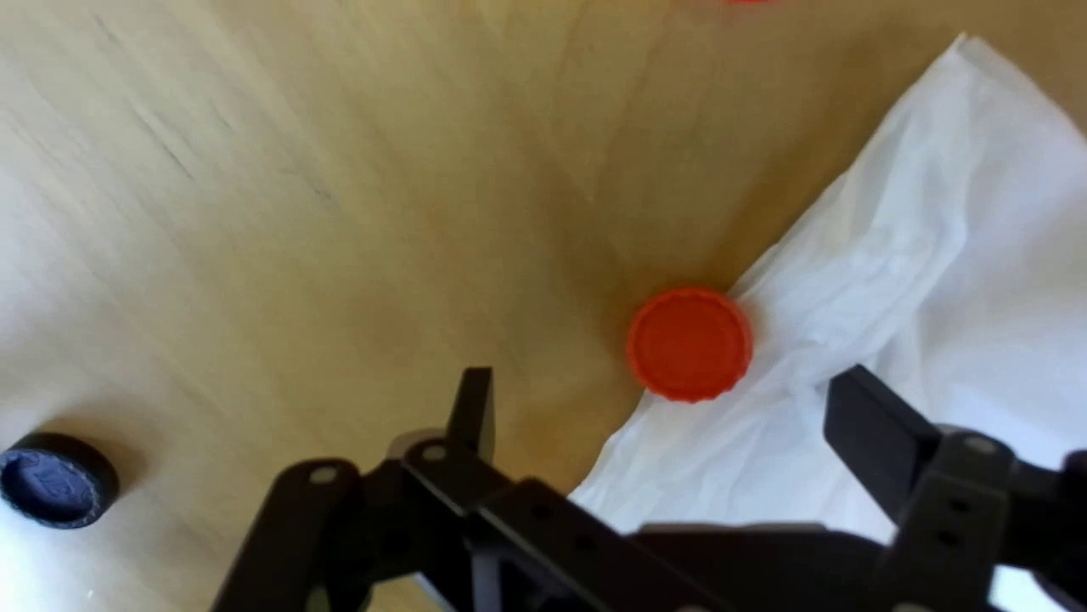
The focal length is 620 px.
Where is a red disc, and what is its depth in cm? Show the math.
Pixel: (690, 343)
Endpoints: (626, 345), (752, 345)
Size in the image = 752 - 626 = 126 px
Real size ≈ 3.2 cm
Distance = focal length * real size / size in the image = 620 * 3.2 / 126 = 15.7 cm
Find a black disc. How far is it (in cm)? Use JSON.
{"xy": [57, 482], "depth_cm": 18.4}
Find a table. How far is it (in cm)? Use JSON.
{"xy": [340, 213], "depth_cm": 15.3}
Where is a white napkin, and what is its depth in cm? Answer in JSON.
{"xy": [1002, 281], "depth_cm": 15.9}
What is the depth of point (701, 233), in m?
0.156
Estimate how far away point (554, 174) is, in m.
0.149
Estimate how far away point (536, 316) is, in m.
0.167
